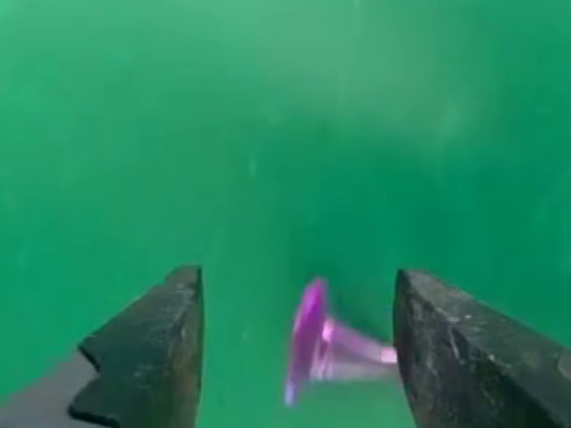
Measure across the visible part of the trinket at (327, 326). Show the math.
True span ≈ 2.2 cm
Opposite edges: (315, 278), (341, 381)
Apparent span = √((341 − 315)² + (381 − 278)²) = 106 px
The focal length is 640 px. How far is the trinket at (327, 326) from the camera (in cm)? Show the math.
Depth = focal length × true span / apparent span = 640 × 2.2 / 106 = 13.3 cm
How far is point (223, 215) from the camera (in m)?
0.129
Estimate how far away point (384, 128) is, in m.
0.114
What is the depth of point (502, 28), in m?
0.103
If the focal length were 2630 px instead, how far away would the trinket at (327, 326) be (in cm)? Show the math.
Depth = focal length × true span / apparent span = 2630 × 2.2 / 106 = 54.6 cm
